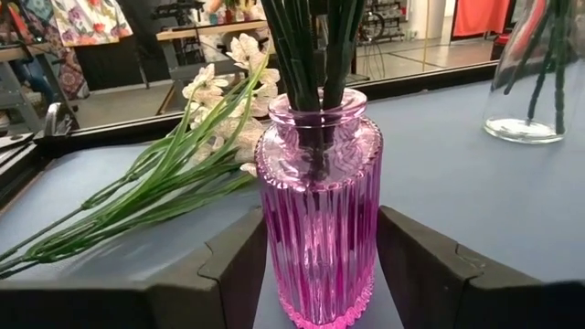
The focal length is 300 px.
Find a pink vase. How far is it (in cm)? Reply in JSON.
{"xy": [320, 176], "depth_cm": 8.6}
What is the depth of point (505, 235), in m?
0.148
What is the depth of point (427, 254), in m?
0.070
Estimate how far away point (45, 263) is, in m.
0.147
